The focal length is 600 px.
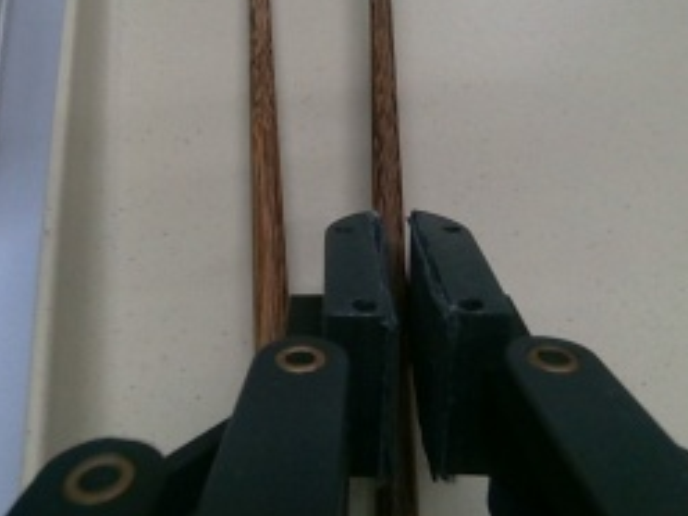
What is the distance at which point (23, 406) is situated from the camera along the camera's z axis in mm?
104

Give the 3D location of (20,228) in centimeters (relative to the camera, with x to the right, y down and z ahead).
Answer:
(-6.6, -0.6, 12.1)

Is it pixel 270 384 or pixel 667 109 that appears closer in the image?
pixel 270 384

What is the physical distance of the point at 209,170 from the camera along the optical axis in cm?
12.9

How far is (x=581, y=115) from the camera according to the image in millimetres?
146

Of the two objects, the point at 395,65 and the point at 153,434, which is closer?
the point at 153,434

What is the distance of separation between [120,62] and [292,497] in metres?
0.123

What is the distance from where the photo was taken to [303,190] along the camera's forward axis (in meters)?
0.128

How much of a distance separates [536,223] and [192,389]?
0.254 ft

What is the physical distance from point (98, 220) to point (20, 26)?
6.9cm

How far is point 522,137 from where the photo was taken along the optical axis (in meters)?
0.141

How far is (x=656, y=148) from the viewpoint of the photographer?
14.2 centimetres

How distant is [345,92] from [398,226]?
1.98 inches

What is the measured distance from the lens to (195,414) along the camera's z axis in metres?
0.103

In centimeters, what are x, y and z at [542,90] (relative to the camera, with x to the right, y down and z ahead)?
(4.9, -4.2, 14.9)

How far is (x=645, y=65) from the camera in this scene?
0.513 feet

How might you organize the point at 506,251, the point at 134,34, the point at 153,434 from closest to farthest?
the point at 153,434 → the point at 506,251 → the point at 134,34

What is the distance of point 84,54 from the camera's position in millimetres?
135

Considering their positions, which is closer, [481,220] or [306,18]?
[481,220]

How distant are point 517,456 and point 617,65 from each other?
0.125 metres

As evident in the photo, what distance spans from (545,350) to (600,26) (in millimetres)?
127

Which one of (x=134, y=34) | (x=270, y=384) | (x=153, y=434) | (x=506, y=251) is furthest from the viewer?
(x=134, y=34)

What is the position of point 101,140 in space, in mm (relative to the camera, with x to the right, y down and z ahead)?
(-53, -26, 128)
